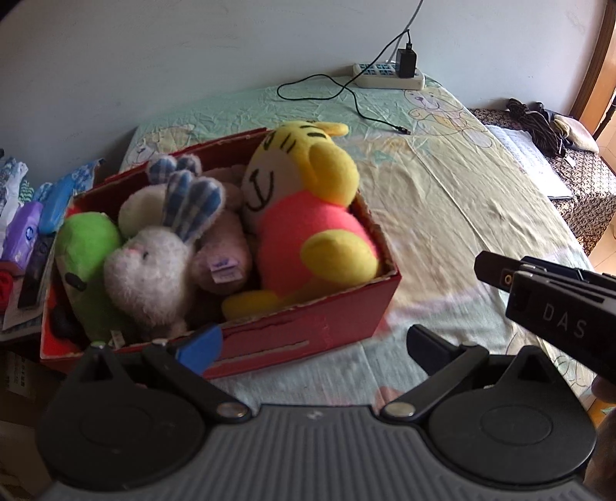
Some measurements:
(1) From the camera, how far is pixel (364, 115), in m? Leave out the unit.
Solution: 0.510
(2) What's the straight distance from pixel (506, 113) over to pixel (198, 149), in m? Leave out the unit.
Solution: 1.055
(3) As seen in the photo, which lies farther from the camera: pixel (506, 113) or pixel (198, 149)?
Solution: pixel (506, 113)
